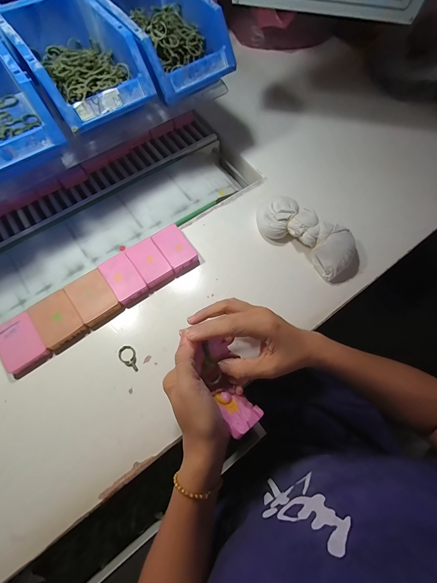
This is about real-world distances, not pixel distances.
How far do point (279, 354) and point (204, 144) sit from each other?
43.6cm

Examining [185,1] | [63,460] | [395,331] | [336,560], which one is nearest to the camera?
[336,560]

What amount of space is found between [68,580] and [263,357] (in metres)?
0.387

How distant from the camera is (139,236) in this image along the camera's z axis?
41.6 centimetres

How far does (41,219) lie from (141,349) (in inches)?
11.47

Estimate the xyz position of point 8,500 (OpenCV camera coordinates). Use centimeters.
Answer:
(-24.1, 24.0, 30.0)

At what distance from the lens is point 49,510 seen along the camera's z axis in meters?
0.298

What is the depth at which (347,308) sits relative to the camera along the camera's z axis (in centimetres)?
102.7

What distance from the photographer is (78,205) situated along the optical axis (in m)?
0.449

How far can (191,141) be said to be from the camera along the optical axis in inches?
19.93

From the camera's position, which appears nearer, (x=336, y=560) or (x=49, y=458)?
(x=336, y=560)

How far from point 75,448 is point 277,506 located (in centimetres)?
24.5

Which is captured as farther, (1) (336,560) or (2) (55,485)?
(2) (55,485)

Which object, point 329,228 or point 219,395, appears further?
point 329,228

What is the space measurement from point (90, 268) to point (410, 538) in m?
0.448

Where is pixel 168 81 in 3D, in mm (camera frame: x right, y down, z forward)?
(-66, -275, 340)

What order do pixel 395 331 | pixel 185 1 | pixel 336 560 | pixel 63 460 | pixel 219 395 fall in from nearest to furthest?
pixel 336 560
pixel 219 395
pixel 63 460
pixel 185 1
pixel 395 331

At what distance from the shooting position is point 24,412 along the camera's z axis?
336mm

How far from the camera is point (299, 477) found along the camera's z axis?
0.289 m

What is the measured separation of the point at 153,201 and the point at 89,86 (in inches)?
6.47

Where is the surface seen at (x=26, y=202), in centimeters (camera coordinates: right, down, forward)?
(-32.6, -15.1, 44.1)

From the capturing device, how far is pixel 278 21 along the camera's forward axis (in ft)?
1.789

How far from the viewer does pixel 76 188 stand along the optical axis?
46.0cm
